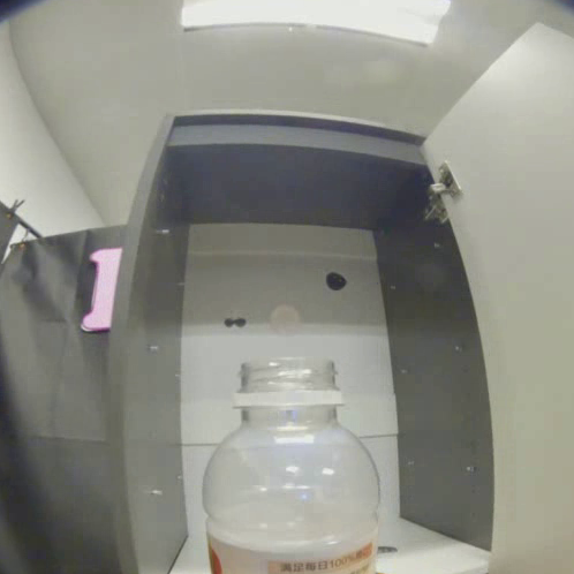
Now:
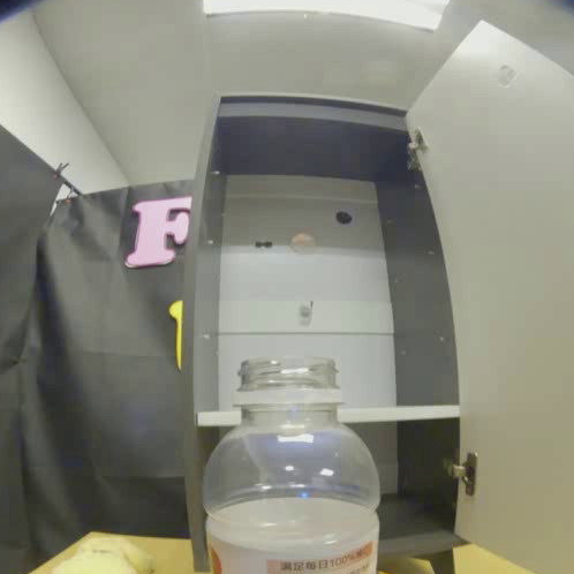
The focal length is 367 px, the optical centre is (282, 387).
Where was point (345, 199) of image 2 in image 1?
[337, 256]
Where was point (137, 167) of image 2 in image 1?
[110, 206]
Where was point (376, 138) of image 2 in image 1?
[381, 173]
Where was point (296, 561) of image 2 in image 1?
moved
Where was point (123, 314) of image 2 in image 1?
[79, 389]
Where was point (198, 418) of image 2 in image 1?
out of view
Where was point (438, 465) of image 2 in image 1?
out of view
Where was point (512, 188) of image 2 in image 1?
out of view
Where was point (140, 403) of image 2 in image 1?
[101, 496]
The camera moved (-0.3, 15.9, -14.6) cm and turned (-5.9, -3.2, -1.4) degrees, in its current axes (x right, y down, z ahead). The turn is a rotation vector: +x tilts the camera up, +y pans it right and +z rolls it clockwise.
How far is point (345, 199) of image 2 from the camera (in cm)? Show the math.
In image 1: (337, 256)
Lens distortion: too large to triangulate
Depth ≈ 75.7 cm
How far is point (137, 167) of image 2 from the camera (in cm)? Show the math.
In image 1: (110, 206)
Lens distortion: too large to triangulate
Depth ≈ 246.1 cm
